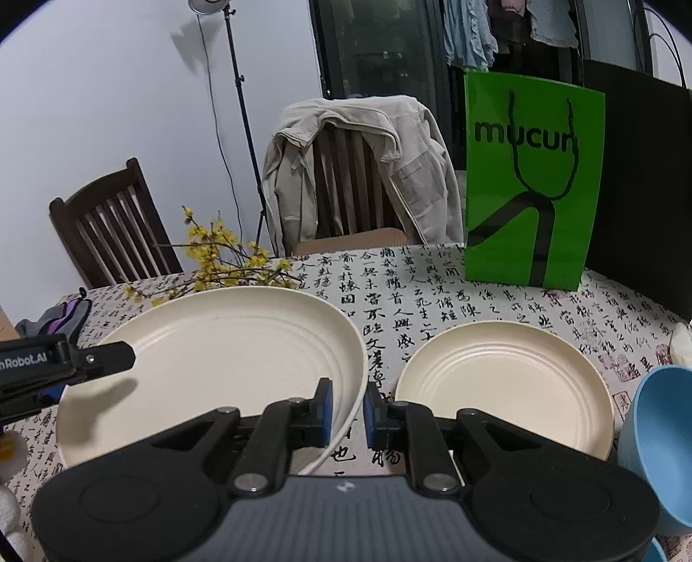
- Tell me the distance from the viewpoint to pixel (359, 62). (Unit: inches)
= 54.4
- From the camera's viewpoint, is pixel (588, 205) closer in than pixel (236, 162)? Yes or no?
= yes
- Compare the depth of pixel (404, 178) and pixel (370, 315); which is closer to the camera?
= pixel (370, 315)
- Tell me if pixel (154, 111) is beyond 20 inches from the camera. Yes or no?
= yes
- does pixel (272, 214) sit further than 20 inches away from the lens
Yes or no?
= yes
